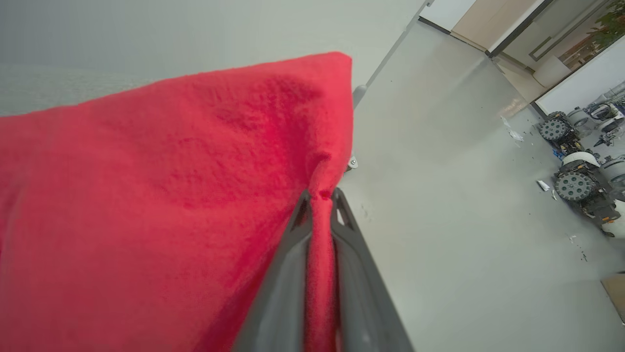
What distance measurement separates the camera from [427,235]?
68.9 centimetres

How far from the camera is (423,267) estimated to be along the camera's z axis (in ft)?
2.09

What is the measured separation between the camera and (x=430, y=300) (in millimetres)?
591

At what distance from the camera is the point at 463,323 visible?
1.866 feet

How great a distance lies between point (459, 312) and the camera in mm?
581
